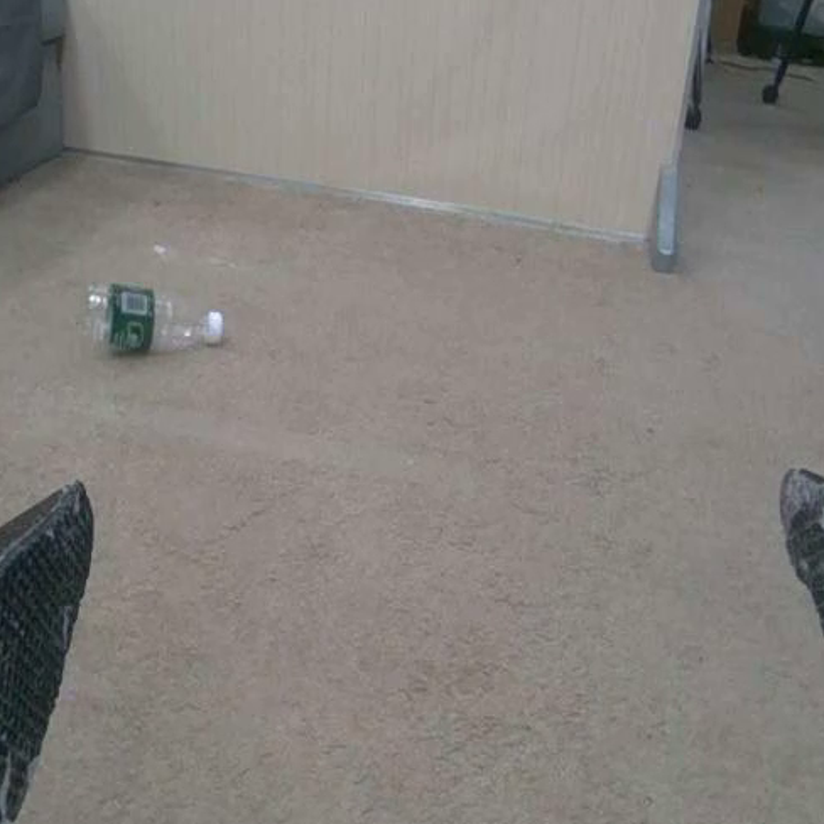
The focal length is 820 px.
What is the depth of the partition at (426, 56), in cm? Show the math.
Physical span ≈ 111.8 cm
Edge pixels: (65, 56), (689, 56)
Span in the image = 689 − 65 = 624 px
Distance = focal length × physical span / span in the image = 820 × 111.8 / 624 = 146.9 cm
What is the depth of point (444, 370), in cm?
96.1
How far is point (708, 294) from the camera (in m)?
1.217
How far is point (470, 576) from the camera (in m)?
0.651
